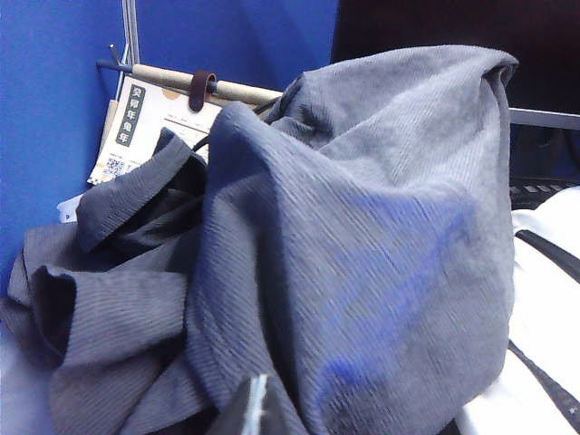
Q: Give the depth of point x=215, y=158 relative to the camera. (Unit: centimeters)
A: Roughly 18.5 centimetres.
Q: For point x=362, y=63 and point x=374, y=36, whose distance to the camera is larger?
A: That would be point x=374, y=36.
Q: distance camera point x=412, y=205
(Unit: centimeters)
A: Approximately 14.7 centimetres.
